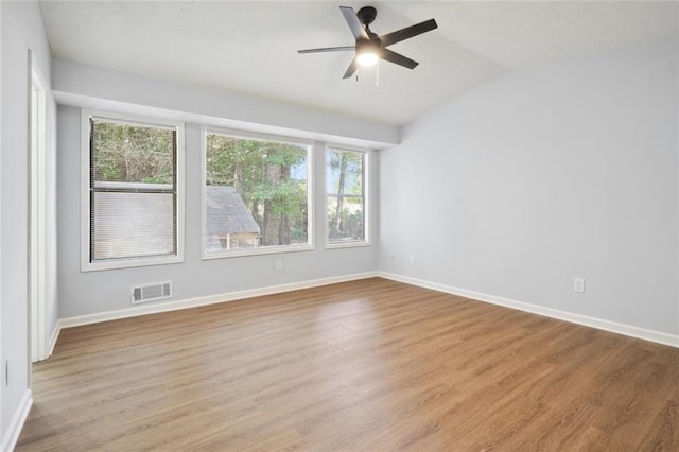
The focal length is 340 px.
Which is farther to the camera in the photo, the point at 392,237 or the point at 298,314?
the point at 392,237

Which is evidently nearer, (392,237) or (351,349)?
(351,349)

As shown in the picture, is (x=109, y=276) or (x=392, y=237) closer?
(x=109, y=276)

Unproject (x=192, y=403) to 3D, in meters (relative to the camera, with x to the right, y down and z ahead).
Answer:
(-0.90, 1.09, 2.07)

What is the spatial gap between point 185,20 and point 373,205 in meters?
3.93

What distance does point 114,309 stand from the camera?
12.0ft

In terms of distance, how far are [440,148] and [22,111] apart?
4.50 metres

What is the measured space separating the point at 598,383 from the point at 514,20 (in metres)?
3.04

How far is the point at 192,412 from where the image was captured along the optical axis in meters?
1.98

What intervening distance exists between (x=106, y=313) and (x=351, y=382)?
2872mm

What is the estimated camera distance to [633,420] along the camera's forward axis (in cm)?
193

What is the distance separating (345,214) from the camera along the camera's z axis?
5758 millimetres

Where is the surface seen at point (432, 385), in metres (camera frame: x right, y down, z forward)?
(0.63, 1.08, 2.29)

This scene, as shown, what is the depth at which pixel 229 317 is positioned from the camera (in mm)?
3730

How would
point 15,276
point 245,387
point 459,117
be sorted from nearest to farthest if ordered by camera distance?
point 15,276 < point 245,387 < point 459,117

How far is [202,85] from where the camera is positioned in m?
3.78

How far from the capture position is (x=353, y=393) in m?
2.19

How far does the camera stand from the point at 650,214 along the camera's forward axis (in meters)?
3.11

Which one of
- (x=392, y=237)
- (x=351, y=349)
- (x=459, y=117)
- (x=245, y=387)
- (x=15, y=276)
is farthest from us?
(x=392, y=237)

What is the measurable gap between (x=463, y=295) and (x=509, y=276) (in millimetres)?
712

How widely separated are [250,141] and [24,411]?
3604 mm

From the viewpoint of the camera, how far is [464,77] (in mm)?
4191

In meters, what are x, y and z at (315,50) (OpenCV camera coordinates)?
(-0.20, -1.45, 2.78)
